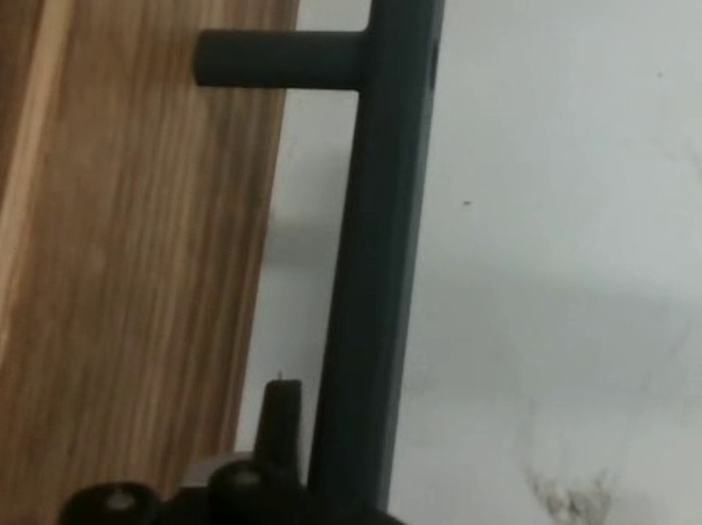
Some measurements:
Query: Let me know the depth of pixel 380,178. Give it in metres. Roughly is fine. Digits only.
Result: 0.20
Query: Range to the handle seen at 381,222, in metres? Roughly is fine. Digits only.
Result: 0.20
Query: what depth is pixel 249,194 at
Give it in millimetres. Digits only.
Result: 266
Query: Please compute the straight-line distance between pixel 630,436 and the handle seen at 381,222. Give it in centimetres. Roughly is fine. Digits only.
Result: 10
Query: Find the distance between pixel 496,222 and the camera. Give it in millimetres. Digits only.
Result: 269
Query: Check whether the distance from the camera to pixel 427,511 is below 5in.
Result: No
